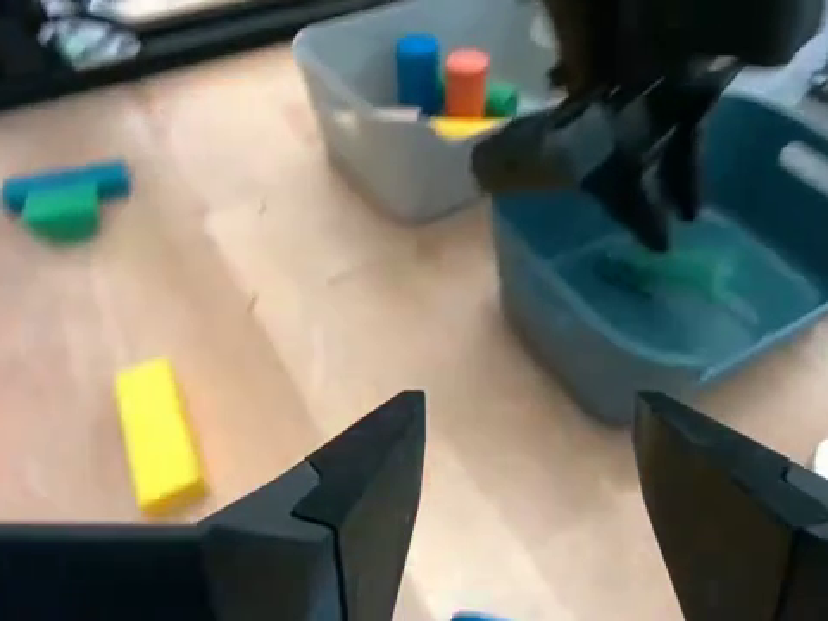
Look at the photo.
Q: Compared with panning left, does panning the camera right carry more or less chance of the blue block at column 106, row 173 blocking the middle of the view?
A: less
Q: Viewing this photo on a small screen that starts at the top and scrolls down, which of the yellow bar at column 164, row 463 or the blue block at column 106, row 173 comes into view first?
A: the blue block
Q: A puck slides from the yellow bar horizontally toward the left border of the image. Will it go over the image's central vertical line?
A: no
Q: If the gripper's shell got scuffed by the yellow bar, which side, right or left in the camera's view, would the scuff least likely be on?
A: right
